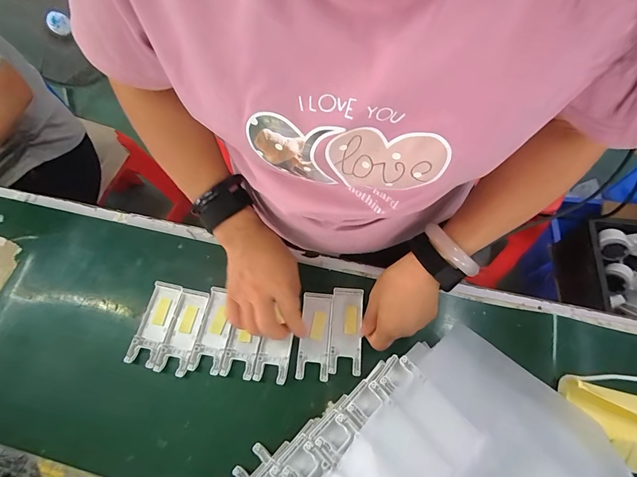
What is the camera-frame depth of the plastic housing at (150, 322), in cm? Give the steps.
Edges: (163, 282), (129, 363)
True size across the view ≈ 11.6 cm
Size in the image = √((163 - 129)² + (363 - 282)²) = 88 px
Focal length ≈ 350 px
Depth = focal length · true size / size in the image = 350 · 11.6 / 88 = 46.1 cm
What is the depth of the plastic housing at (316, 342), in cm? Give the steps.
Edges: (308, 292), (301, 379)
True size across the view ≈ 11.1 cm
Size in the image = √((308 - 301)² + (379 - 292)²) = 87 px
Depth = focal length · true size / size in the image = 350 · 11.1 / 87 = 44.7 cm
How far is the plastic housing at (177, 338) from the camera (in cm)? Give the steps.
Edges: (202, 292), (175, 376)
True size across the view ≈ 11.4 cm
Size in the image = √((202 - 175)² + (376 - 292)²) = 88 px
Depth = focal length · true size / size in the image = 350 · 11.4 / 88 = 45.3 cm
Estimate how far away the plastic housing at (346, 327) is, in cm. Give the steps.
Edges: (357, 288), (354, 376)
True size across the view ≈ 11.2 cm
Size in the image = √((357 - 354)² + (376 - 288)²) = 88 px
Depth = focal length · true size / size in the image = 350 · 11.2 / 88 = 44.5 cm
